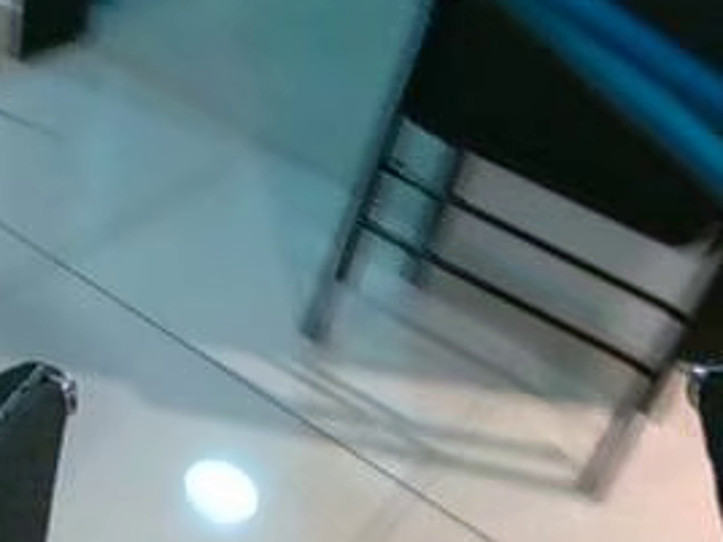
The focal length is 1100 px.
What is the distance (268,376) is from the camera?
46.99 inches

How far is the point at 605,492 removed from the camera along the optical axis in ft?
3.924

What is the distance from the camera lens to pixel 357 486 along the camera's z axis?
1105mm

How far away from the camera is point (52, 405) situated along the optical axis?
0.117m

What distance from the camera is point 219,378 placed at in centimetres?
117.1

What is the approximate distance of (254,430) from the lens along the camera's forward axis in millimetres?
1128
